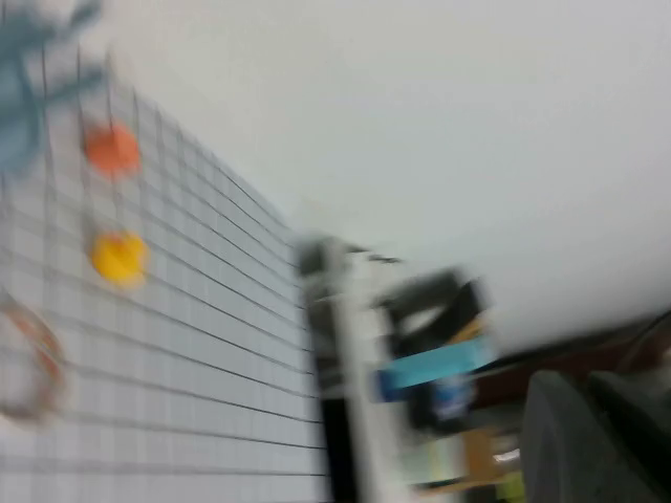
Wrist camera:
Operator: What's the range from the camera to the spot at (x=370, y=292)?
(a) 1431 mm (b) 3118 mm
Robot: (a) 1431 mm
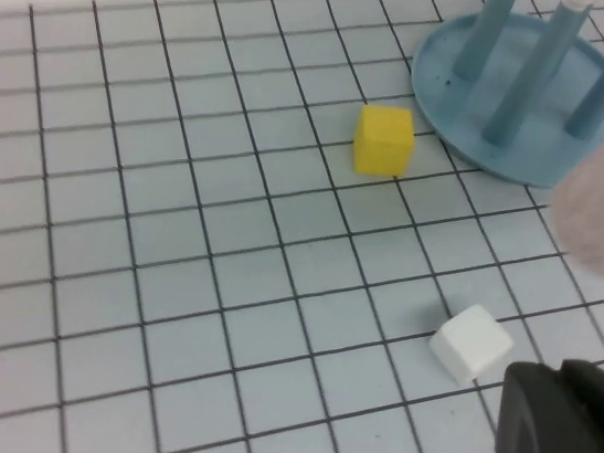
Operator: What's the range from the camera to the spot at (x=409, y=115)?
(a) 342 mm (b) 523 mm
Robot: (b) 523 mm
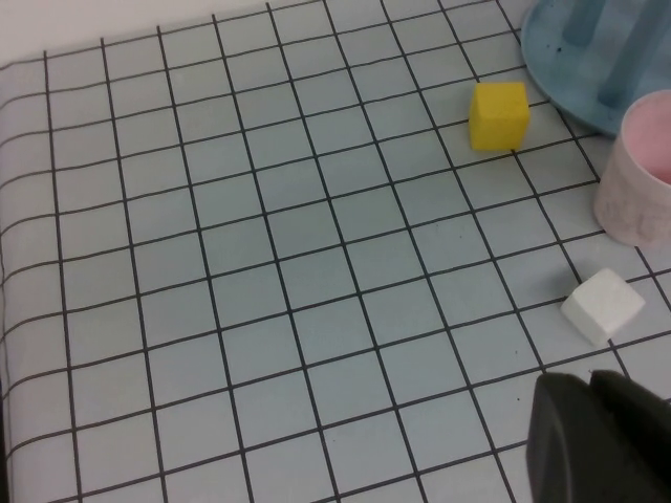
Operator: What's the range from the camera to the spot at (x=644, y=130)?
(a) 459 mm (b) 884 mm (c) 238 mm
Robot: (a) 459 mm
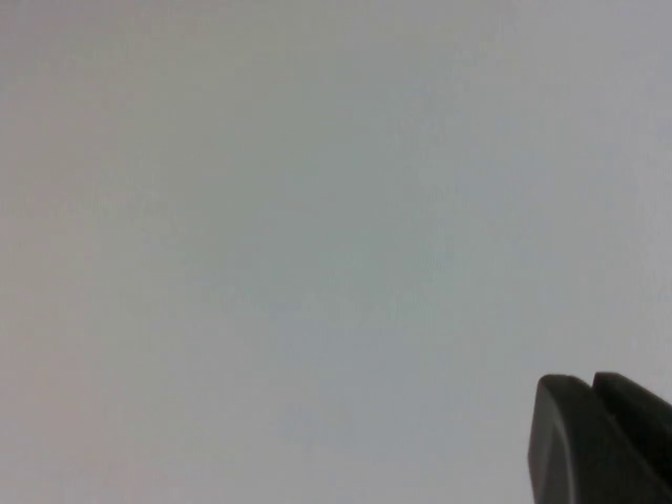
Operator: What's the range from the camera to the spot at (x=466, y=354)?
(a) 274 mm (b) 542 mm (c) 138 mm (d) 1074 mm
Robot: (b) 542 mm
